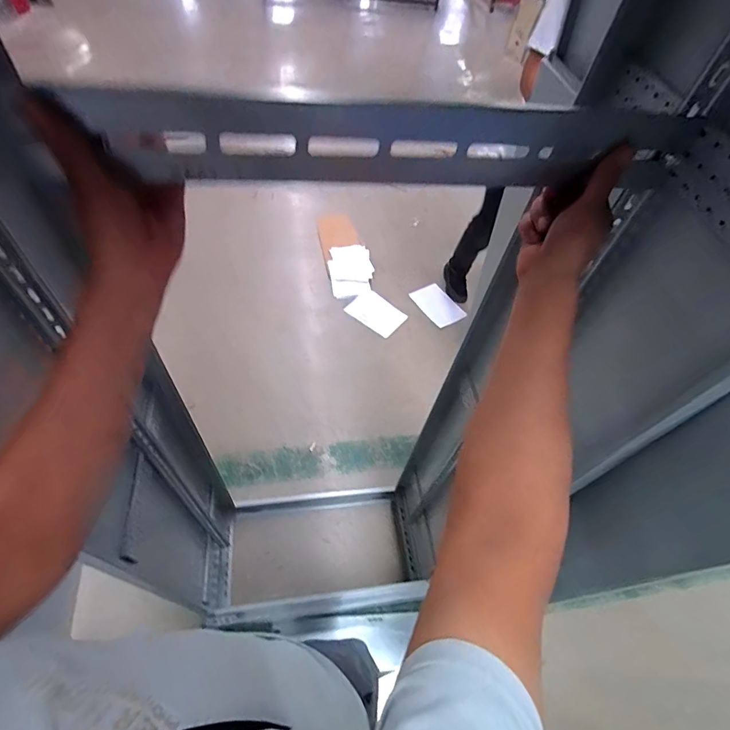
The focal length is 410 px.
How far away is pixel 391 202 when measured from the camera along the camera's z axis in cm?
253.0

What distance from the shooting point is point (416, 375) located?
1.965 m

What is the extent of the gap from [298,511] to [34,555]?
4.205 feet

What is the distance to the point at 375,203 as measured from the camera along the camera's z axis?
2.535m

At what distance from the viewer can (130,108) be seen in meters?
0.304

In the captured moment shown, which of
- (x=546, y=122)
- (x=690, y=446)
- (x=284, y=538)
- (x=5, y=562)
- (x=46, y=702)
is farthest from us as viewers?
(x=284, y=538)

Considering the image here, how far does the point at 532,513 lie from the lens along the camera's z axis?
30.4cm

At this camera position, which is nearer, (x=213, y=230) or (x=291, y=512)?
(x=291, y=512)

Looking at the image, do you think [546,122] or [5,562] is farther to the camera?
[546,122]

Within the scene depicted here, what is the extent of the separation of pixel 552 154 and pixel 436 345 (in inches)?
66.47

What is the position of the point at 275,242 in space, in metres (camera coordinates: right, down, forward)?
(-0.512, -0.702, 2.345)

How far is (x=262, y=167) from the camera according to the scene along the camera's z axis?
35.1 cm

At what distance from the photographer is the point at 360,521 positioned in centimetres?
153.5

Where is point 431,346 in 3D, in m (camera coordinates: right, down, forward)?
(0.334, -0.090, 2.053)

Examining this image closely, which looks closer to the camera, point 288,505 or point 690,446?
point 690,446

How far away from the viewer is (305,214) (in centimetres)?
251.7

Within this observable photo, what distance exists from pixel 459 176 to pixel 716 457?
408 mm

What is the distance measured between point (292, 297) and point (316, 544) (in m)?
1.245

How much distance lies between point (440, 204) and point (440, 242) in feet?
0.732

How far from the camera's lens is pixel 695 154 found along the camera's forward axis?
1.284 feet

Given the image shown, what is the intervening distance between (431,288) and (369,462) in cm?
108.8

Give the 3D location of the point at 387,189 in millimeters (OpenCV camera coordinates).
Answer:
(134, -1066, 2499)

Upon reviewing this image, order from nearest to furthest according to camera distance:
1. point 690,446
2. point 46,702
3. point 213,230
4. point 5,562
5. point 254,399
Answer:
1. point 46,702
2. point 5,562
3. point 690,446
4. point 254,399
5. point 213,230
